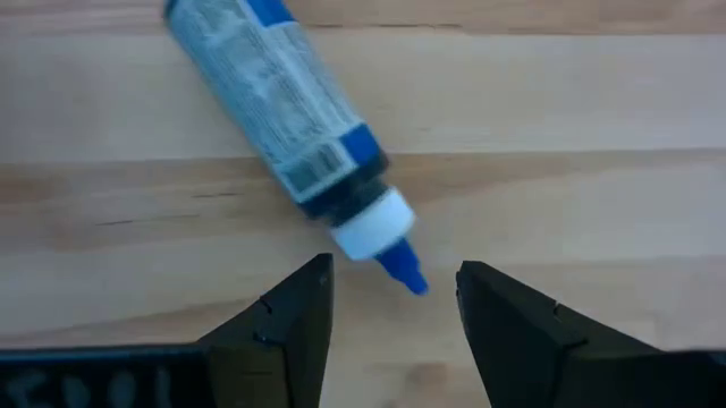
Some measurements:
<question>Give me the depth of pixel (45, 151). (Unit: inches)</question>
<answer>5.5 inches</answer>
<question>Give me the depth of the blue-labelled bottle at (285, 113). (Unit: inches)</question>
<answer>4.3 inches</answer>
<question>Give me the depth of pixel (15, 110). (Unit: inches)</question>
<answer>5.4 inches</answer>
